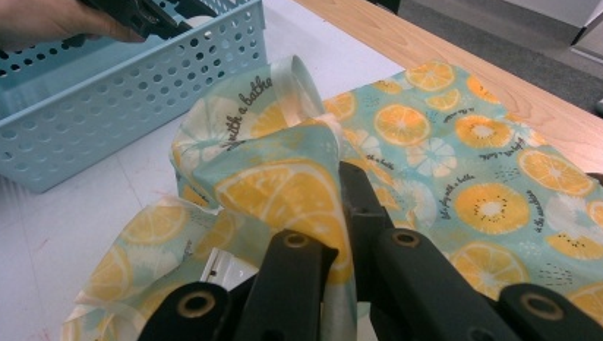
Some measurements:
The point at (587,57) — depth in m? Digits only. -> 1.222
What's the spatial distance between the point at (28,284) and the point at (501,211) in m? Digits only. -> 0.365
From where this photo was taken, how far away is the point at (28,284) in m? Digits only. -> 0.247
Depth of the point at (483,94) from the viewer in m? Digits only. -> 0.306
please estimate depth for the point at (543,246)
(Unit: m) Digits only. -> 0.210
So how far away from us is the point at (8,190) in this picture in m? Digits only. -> 0.302
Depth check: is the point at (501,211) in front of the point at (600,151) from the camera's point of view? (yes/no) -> yes
